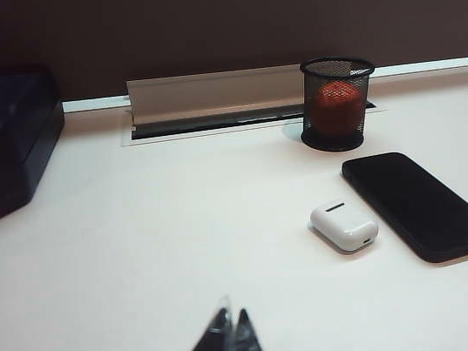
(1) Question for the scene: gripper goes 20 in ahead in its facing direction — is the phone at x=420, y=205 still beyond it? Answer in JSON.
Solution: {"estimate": false}
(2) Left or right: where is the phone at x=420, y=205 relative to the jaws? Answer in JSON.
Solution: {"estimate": "right"}
